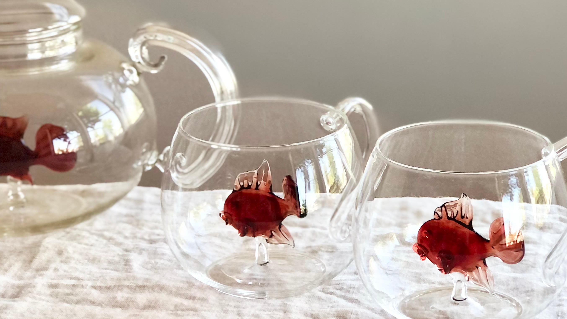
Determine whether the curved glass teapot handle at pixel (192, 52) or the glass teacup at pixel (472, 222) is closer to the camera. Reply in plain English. The nearer to the camera, of the curved glass teapot handle at pixel (192, 52) and the glass teacup at pixel (472, 222), is the glass teacup.
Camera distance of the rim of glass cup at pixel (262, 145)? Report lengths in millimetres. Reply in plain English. The depth of the rim of glass cup at pixel (262, 145) is 571 millimetres.
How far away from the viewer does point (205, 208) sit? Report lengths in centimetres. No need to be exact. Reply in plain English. From the viewpoint of this photo, point (205, 208) is 58 centimetres away.
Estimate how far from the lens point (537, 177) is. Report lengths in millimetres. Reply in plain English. The camera sees point (537, 177) at a depth of 540 millimetres.
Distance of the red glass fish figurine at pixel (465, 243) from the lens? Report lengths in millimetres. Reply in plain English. From the viewpoint of this photo, the red glass fish figurine at pixel (465, 243) is 538 millimetres away.
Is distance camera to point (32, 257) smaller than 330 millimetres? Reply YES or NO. NO.
